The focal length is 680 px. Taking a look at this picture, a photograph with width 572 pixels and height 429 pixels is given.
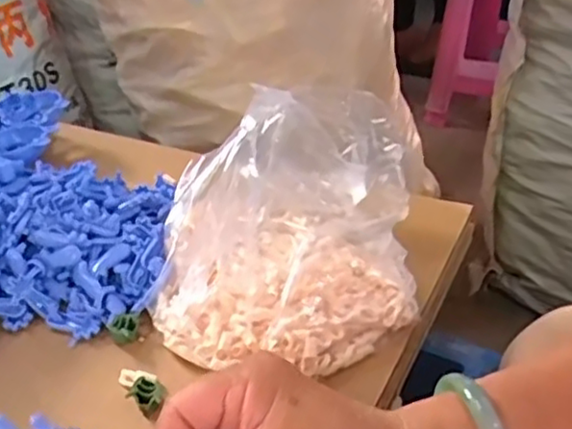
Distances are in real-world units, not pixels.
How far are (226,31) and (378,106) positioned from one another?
44.0 centimetres

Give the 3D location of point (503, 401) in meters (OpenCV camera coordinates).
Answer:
(0.096, 0.083, 0.305)

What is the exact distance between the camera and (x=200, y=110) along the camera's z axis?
0.946 meters

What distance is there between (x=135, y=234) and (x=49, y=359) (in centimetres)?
11.1

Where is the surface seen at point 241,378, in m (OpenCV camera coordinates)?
(-0.019, 0.069, 0.285)

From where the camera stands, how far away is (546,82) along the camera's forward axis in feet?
2.934

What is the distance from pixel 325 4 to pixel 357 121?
0.469 metres

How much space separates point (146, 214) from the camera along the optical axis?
0.557 metres

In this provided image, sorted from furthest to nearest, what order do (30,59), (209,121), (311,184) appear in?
1. (30,59)
2. (209,121)
3. (311,184)

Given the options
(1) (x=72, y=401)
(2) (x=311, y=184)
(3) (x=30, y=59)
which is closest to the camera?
(1) (x=72, y=401)

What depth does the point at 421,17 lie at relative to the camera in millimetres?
2303

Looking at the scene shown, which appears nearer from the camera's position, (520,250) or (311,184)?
(311,184)

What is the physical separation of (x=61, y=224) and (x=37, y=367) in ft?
0.350

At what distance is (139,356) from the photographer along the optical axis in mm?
441

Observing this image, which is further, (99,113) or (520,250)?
(99,113)

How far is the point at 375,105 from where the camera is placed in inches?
20.58

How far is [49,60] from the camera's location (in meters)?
1.112

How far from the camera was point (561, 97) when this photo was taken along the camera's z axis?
2.834ft

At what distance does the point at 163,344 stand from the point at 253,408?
17.4 centimetres

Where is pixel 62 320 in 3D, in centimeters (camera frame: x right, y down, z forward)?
(-15.5, 7.4, 46.6)

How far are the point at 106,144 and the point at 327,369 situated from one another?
1.239 feet

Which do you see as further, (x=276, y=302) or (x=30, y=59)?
(x=30, y=59)

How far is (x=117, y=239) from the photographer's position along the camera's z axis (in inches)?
19.78
